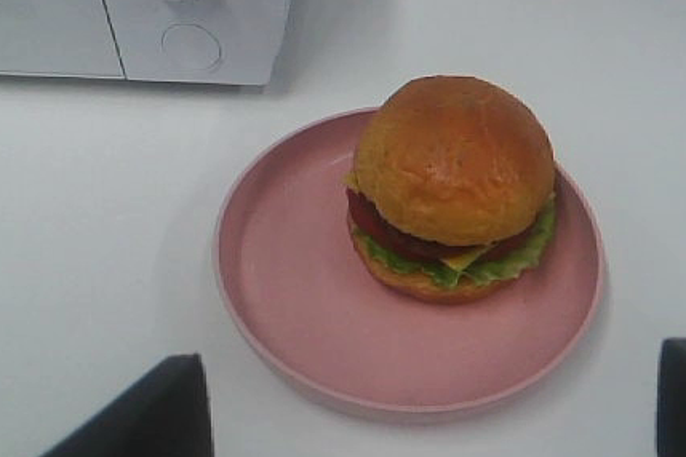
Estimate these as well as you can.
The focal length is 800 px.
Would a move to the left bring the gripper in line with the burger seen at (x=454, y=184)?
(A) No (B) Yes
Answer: (A) No
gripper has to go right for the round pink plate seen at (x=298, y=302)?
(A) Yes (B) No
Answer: (B) No
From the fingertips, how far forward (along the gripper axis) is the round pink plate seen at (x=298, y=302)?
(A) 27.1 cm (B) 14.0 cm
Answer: (A) 27.1 cm
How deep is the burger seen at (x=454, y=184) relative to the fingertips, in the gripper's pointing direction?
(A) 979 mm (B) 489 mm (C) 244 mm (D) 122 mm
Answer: (C) 244 mm
